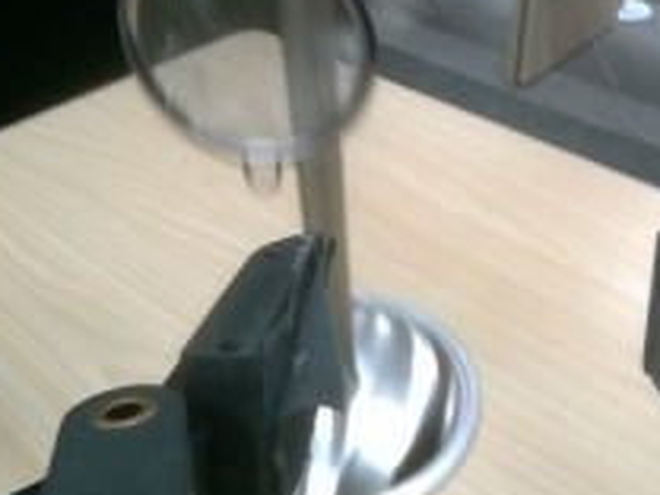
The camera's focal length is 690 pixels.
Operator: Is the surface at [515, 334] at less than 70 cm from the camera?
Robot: Yep
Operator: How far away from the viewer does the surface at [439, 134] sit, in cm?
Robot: 54.9 cm
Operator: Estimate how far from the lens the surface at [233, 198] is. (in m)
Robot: 0.504 m
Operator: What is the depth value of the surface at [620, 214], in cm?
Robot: 46.3 cm
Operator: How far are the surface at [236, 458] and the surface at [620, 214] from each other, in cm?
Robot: 44.8 cm
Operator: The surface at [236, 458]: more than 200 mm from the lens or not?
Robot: Nope
